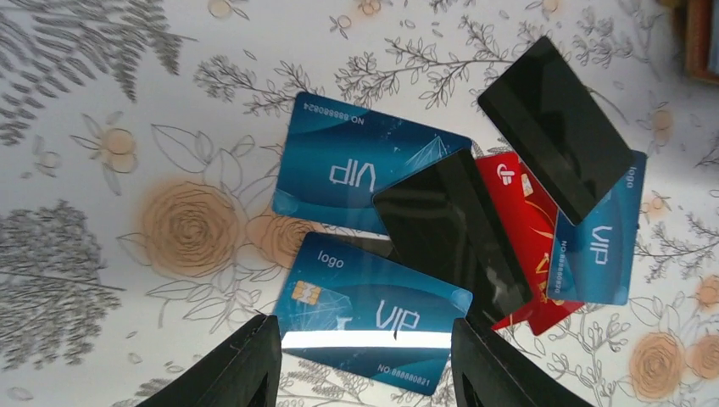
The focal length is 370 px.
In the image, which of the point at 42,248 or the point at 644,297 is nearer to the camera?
the point at 42,248

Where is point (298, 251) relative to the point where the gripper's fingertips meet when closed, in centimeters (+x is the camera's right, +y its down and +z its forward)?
(-2.9, -1.3, 6.5)

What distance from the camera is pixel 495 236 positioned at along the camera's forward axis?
0.180 metres

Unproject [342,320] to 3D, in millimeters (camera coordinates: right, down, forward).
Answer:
(-9, 53, 165)

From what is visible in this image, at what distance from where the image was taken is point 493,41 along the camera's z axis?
178 mm

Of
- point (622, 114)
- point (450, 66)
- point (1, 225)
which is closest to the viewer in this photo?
point (1, 225)

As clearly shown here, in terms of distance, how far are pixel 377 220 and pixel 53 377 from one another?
142 millimetres

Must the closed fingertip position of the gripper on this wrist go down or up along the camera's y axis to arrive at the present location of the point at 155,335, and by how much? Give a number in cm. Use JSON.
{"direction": "down", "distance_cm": 2.0}

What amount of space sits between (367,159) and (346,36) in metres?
0.055

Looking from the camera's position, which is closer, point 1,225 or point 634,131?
point 1,225

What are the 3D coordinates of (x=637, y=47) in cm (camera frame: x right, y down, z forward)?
(15.1, -8.4, 19.8)

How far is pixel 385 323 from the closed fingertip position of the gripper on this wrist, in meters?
0.078

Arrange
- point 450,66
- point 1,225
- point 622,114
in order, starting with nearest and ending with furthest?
point 1,225 → point 450,66 → point 622,114

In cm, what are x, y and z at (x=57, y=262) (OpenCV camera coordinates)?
(-11.6, 2.3, 13.9)

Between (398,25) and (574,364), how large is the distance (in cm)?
19.6

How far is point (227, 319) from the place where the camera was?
0.506 feet

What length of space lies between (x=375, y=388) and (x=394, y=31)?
0.540ft

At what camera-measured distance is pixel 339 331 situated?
16.5cm

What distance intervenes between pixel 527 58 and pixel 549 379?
6.58 inches

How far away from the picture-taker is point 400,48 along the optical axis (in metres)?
0.167

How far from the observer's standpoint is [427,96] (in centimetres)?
17.1

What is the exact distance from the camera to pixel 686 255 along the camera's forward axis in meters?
0.211

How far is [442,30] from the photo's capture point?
0.172 m

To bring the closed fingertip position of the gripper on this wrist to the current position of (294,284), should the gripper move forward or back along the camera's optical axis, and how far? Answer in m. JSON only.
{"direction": "forward", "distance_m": 0.064}

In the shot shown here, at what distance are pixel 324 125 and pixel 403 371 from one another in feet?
0.392

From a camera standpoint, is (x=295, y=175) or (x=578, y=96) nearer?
(x=295, y=175)

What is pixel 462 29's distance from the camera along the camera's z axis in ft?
0.571
